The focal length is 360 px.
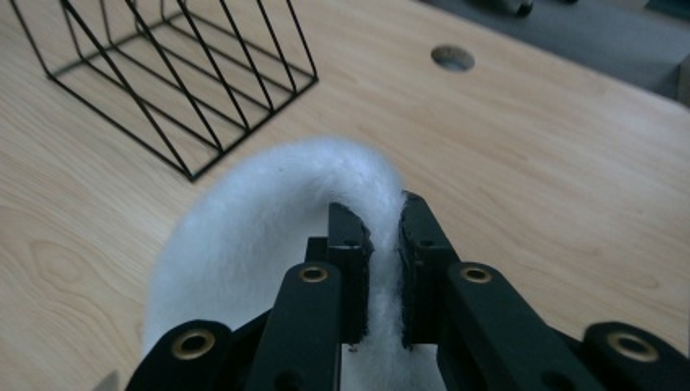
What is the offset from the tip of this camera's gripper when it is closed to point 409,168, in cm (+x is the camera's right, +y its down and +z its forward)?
(4.5, -2.9, 18.3)

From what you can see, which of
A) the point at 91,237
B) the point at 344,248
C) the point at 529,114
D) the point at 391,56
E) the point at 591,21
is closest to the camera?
the point at 344,248

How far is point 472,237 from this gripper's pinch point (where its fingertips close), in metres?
0.18

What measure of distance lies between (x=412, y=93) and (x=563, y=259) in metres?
0.20

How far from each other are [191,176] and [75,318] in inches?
4.50

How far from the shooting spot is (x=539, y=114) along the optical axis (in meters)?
0.35

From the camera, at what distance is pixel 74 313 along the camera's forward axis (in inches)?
8.25

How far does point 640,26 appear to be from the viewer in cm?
165.2

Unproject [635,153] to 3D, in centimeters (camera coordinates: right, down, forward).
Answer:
(27.1, -3.8, 32.7)

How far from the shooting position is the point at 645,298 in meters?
0.25

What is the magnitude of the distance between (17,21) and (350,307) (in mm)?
491

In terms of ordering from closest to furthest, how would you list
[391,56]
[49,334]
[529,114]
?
[49,334], [529,114], [391,56]

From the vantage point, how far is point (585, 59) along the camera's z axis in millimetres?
1467

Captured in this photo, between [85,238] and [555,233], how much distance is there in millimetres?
339

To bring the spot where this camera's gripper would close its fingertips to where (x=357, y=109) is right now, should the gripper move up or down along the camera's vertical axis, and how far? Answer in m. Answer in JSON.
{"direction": "up", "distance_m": 0.086}

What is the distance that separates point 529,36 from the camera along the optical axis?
1532 millimetres

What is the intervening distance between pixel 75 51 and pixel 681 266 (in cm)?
56.1

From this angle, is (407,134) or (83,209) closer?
(83,209)

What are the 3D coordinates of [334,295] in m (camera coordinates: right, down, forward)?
(-0.002, 0.018, 0.063)

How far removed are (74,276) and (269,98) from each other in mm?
196

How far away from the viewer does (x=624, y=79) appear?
1.41 metres

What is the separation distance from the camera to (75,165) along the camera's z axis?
0.27 meters

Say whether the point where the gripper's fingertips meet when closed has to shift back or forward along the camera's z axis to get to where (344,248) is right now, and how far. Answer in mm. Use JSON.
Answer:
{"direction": "back", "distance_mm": 33}

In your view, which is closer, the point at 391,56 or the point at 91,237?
the point at 91,237

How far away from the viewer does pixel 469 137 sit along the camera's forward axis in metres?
0.32

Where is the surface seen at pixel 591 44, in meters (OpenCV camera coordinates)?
(1.081, -0.658, 1.534)

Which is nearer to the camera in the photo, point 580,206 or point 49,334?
point 49,334
